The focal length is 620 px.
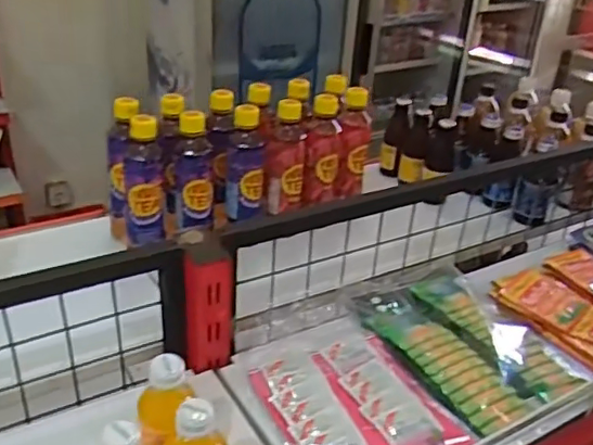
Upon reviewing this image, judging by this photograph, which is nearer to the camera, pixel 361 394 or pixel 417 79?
pixel 361 394

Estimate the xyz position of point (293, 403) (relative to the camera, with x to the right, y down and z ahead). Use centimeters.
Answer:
(-0.3, 18.2, 62.1)

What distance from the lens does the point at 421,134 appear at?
1.04 meters

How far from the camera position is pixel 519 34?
261.2cm

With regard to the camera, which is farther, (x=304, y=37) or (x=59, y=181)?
(x=59, y=181)

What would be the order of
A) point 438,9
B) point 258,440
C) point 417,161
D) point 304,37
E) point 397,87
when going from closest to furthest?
point 258,440, point 417,161, point 304,37, point 438,9, point 397,87

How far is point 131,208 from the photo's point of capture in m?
0.78

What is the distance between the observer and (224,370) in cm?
66.2

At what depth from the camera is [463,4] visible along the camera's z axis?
2.21 m

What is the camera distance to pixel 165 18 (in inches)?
77.70

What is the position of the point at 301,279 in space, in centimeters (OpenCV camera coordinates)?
(0.6, 6.7, 72.8)

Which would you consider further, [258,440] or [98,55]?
[98,55]

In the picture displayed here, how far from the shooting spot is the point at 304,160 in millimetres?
877

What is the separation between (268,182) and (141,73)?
1743mm

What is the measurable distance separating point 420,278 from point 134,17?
189.4 cm

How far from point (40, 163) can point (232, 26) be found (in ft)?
4.01

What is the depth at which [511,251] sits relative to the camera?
3.790 ft

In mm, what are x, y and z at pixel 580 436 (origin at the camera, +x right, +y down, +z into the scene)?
(296, 223, 657)

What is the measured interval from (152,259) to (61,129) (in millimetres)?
2138

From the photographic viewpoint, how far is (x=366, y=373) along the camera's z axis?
2.175 feet

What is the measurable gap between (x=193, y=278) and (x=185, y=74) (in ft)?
4.59

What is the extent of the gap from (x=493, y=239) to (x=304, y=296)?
1.067ft

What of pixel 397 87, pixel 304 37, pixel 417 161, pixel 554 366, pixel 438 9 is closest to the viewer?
pixel 554 366
